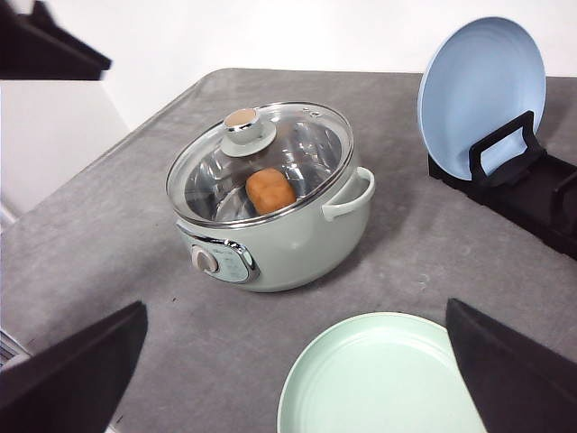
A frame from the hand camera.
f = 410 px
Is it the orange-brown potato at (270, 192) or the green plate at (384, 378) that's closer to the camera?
The green plate is the nearer one.
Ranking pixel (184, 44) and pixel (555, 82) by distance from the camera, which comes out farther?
Pixel (184, 44) is deeper.
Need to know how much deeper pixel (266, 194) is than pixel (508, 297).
Roughly 8.1 centimeters farther from the camera.
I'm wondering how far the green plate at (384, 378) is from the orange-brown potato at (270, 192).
approx 25.0 centimeters
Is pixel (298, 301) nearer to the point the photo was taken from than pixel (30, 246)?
Yep.
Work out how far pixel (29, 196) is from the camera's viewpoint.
The camera is 140.7 centimeters from pixel (29, 196).
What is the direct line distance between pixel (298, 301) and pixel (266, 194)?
14.0 centimeters or so.
